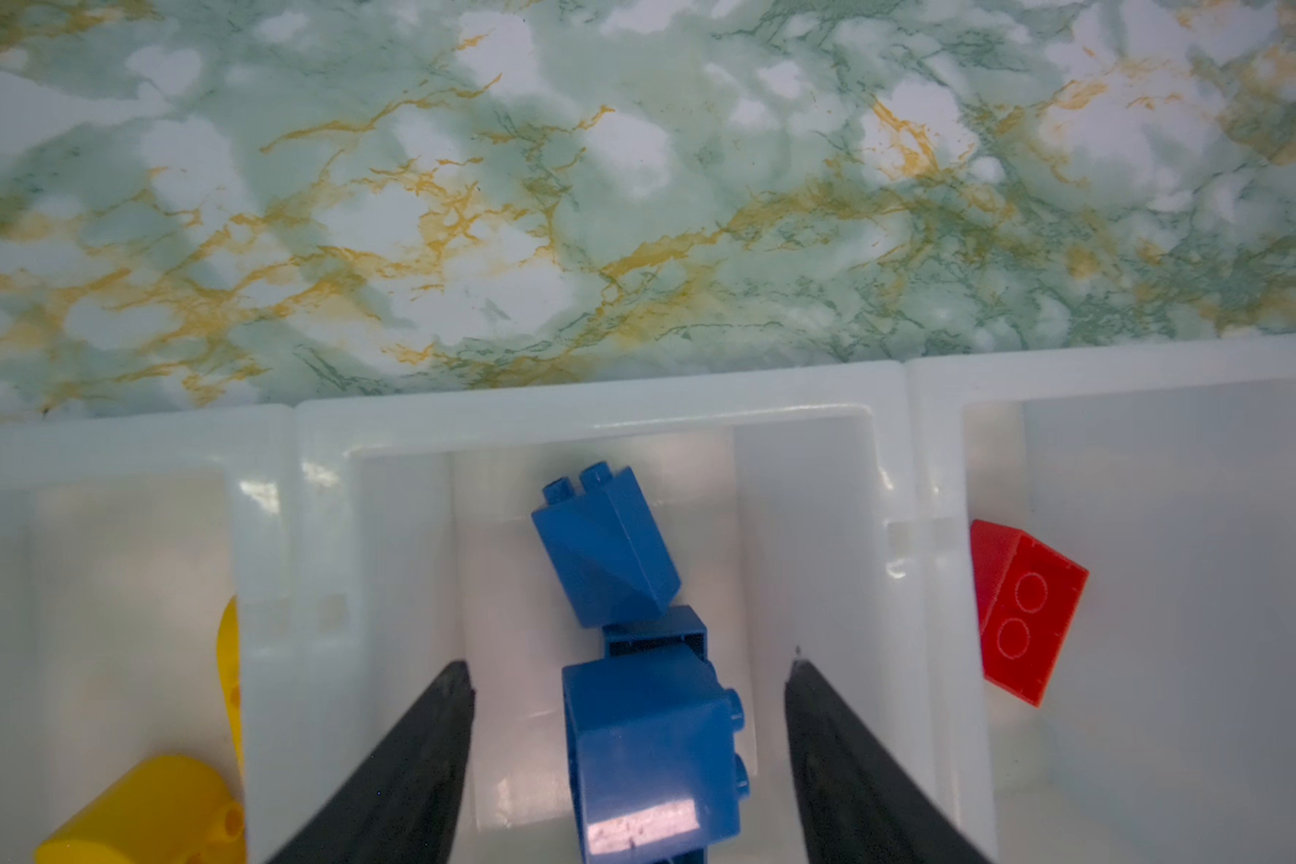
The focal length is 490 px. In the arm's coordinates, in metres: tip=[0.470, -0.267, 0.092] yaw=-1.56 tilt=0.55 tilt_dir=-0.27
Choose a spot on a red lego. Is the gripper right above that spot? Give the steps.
Red lego: pixel (1030, 581)
Where the gripper would land: (588, 597)
Error right in the picture ≈ 0.151 m
Error up in the picture ≈ -0.003 m
Picture right, in the arm's axes = (cos(yaw), sin(yaw)) = (cos(-1.56), sin(-1.56)) = (0.011, -1.000)
Picture up, in the arm's axes = (-sin(yaw), cos(yaw)) = (1.000, 0.011)
Move = error right × picture right + error up × picture up = 0.151 × (0.011, -1.000) + (-0.003) × (1.000, 0.011) = (-0.001, -0.151) m
New position = tip + move = (0.470, -0.267) + (-0.001, -0.151) = (0.469, -0.418) m
Length of the move = √((-0.001)² + (-0.151)²) = 0.151 m
Lined up (within 0.02 m)? 0.151 ≥ 0.02, so no
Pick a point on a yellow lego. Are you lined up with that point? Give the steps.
Yellow lego: pixel (165, 824)
Where the gripper would land: (588, 597)
Error right in the picture ≈ -0.114 m
Error up in the picture ≈ -0.051 m
Picture right, in the arm's axes = (cos(yaw), sin(yaw)) = (cos(-1.56), sin(-1.56)) = (0.011, -1.000)
Picture up, in the arm's axes = (-sin(yaw), cos(yaw)) = (1.000, 0.011)
Move = error right × picture right + error up × picture up = -0.114 × (0.011, -1.000) + (-0.051) × (1.000, 0.011) = (-0.052, 0.113) m
New position = tip + move = (0.470, -0.267) + (-0.052, 0.113) = (0.418, -0.154) m
Length of the move = √((-0.052)² + 0.113²) = 0.124 m
Lined up (within 0.02 m)? 0.124 ≥ 0.02, so no
